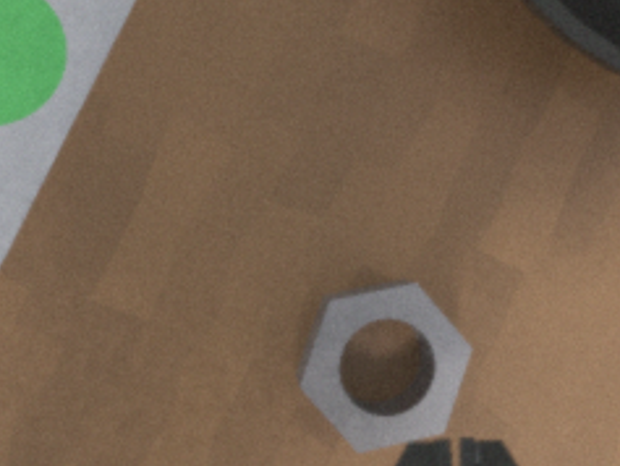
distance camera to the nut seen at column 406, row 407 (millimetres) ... 160
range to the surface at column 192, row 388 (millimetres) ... 169
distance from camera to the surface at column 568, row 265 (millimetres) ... 173
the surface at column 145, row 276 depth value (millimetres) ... 168
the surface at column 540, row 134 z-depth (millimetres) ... 173
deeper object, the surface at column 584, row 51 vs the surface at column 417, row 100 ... surface at column 417, row 100
